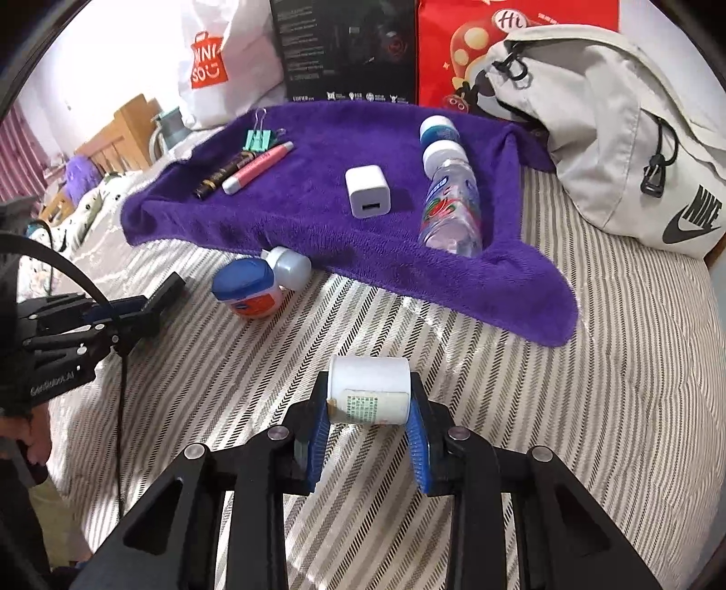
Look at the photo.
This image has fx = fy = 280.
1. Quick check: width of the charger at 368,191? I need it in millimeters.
27 millimeters
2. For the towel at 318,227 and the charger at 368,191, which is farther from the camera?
The charger
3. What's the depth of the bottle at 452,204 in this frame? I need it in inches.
5.5 inches
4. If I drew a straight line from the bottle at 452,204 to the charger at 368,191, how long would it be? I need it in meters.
0.060 meters
